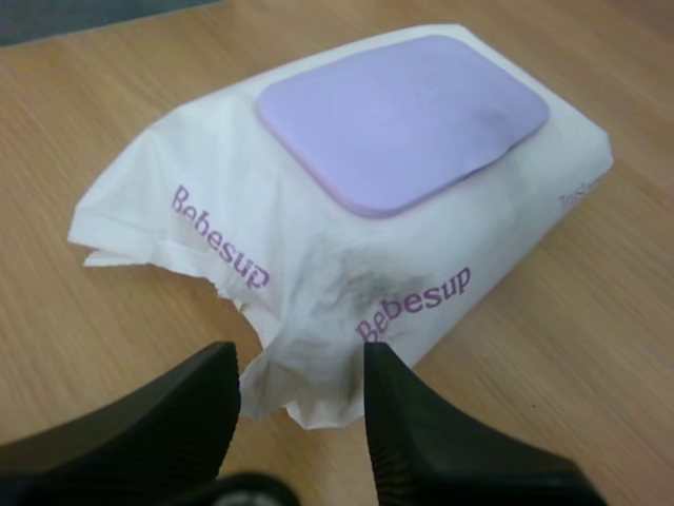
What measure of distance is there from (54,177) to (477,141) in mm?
194

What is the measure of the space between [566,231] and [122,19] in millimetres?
308

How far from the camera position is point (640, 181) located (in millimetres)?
276

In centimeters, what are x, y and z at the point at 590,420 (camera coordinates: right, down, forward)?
(10.9, 7.5, 18.0)

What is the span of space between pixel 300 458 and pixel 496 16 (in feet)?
1.265

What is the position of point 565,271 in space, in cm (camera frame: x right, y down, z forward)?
(12.0, 1.1, 22.2)

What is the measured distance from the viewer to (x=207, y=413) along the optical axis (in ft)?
0.288

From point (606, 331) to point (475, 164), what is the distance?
0.132m

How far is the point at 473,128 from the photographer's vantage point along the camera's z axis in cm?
14.6

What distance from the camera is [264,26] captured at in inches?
11.40

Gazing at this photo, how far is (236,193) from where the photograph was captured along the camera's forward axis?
0.411ft

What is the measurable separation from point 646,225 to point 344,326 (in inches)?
9.48

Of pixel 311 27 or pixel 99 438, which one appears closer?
pixel 99 438

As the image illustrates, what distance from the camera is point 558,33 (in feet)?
1.204

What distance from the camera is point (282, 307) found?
102 millimetres

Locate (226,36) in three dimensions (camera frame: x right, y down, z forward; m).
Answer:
(-0.080, -0.147, 0.276)

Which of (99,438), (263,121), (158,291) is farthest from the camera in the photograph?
(158,291)

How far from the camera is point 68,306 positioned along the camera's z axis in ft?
0.543

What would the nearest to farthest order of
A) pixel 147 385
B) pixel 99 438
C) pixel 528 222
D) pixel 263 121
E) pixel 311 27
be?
1. pixel 99 438
2. pixel 147 385
3. pixel 263 121
4. pixel 528 222
5. pixel 311 27

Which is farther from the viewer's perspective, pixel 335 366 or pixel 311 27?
pixel 311 27

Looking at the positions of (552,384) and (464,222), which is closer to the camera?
(464,222)

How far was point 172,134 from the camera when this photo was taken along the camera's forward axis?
0.138 m

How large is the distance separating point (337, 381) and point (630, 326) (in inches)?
7.12
